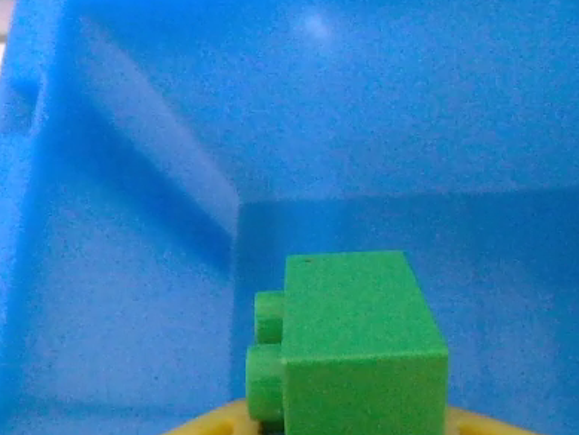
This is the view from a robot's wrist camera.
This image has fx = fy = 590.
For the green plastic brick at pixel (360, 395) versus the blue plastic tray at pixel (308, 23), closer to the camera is the green plastic brick.
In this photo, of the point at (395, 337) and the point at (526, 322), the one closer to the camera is the point at (395, 337).
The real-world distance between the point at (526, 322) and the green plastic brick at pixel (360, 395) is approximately 14cm.
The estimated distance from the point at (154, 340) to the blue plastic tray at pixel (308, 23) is 8cm.
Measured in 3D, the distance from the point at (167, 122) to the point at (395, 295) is 9cm.
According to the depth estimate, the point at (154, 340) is 15cm from the camera.
